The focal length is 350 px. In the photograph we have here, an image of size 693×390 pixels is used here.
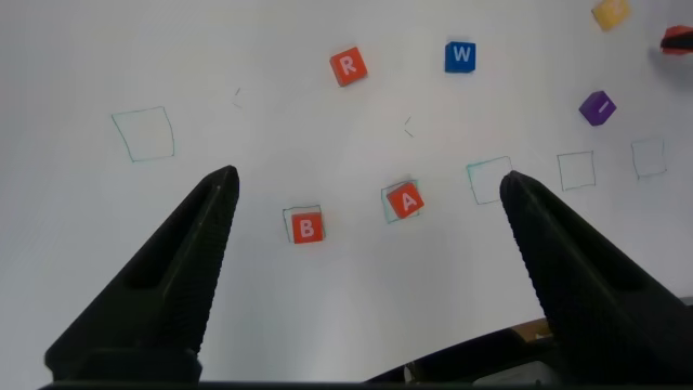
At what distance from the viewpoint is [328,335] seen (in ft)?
1.283

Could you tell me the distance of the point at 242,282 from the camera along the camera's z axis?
14.61 inches

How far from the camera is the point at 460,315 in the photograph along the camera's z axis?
419 mm

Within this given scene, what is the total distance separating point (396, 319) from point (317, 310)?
9.3cm

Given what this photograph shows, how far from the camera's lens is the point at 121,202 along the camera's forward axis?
13.65 inches

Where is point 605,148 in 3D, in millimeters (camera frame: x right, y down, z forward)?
(339, -57, 442)

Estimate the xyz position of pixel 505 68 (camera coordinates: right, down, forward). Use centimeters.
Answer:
(19.4, -14.7, 41.0)

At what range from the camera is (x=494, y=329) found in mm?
429

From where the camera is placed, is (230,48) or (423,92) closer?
(230,48)

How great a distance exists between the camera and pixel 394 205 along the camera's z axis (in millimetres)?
383

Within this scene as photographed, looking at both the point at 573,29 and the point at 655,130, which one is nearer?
the point at 573,29

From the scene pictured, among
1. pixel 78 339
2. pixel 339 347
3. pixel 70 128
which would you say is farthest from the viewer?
pixel 339 347

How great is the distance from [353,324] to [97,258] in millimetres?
275

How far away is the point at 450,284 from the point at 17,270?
451 millimetres

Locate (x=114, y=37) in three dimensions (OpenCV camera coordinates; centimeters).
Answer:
(-22.0, -15.2, 33.7)

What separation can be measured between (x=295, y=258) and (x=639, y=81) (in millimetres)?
488

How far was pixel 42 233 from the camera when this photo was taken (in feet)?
1.102

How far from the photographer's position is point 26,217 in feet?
1.092

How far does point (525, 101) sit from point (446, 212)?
0.544 feet

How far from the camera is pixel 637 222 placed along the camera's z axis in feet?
1.503

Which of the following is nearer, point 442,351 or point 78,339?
point 78,339

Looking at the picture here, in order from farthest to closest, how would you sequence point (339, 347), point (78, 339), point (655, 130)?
point (655, 130)
point (339, 347)
point (78, 339)

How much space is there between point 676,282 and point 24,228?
0.783m
